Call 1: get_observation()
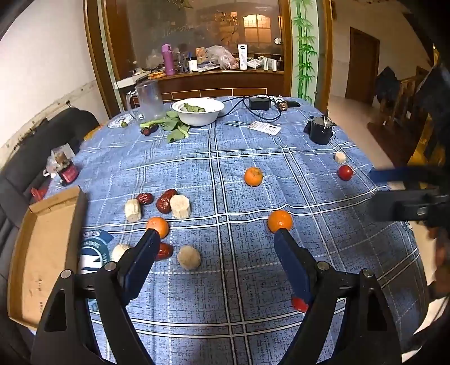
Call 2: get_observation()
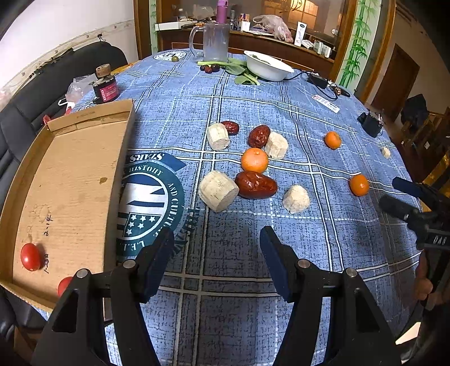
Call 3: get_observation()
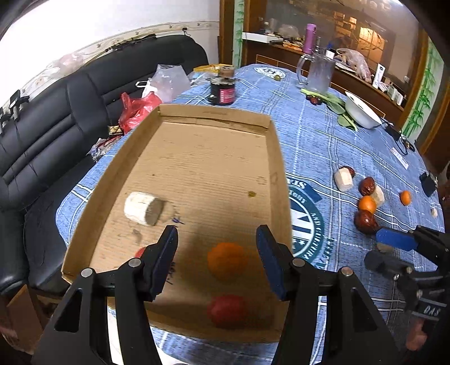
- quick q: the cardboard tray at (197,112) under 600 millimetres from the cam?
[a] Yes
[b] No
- a
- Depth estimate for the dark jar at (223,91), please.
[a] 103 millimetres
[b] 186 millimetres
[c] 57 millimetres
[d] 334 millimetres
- d
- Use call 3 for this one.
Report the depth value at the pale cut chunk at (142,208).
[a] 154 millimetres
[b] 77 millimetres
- a
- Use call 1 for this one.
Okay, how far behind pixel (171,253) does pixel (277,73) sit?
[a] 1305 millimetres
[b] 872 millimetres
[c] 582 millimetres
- c
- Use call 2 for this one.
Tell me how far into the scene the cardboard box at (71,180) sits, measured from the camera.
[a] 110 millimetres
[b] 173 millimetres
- b
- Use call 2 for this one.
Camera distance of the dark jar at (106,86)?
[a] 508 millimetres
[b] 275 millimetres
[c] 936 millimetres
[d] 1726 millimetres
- b
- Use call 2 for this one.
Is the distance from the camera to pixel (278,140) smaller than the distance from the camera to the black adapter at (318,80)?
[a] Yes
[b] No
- a
